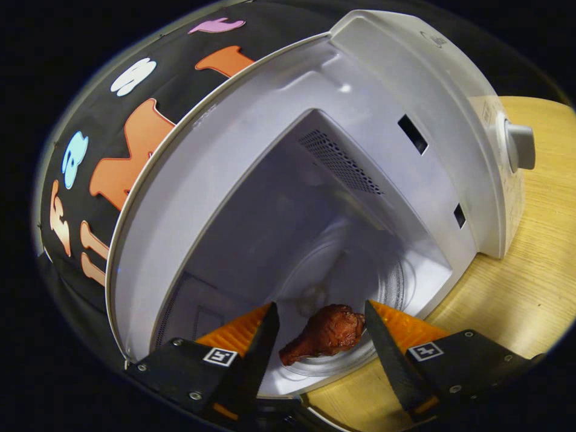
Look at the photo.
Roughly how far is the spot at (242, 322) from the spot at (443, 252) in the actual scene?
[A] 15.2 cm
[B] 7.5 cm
A
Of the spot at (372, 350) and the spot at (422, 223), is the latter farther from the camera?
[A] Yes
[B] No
B
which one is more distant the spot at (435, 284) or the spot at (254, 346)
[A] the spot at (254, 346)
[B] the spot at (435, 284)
B
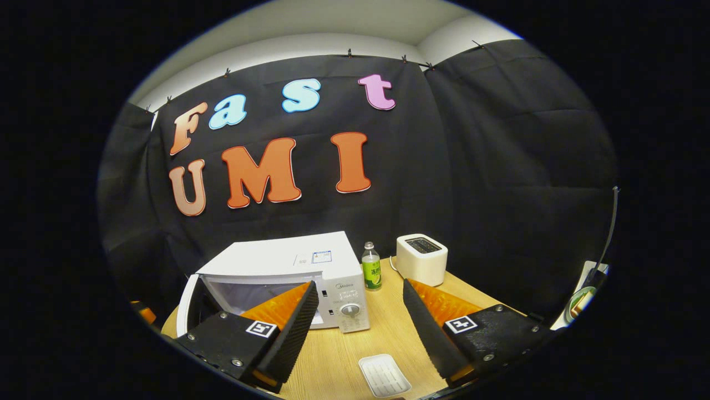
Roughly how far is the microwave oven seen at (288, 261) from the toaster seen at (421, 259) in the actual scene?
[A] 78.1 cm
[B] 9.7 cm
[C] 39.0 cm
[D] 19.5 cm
C
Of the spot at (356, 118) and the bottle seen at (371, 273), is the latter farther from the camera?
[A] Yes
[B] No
B
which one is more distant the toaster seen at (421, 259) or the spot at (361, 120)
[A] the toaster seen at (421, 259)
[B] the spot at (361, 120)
B
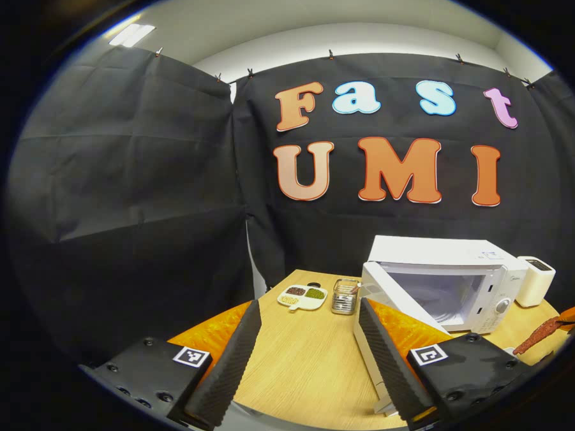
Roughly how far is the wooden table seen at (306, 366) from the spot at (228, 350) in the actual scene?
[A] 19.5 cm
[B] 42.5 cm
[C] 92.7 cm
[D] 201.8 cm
B
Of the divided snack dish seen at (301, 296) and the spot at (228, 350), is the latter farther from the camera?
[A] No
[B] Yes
A
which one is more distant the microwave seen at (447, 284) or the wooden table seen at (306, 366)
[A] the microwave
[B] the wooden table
A
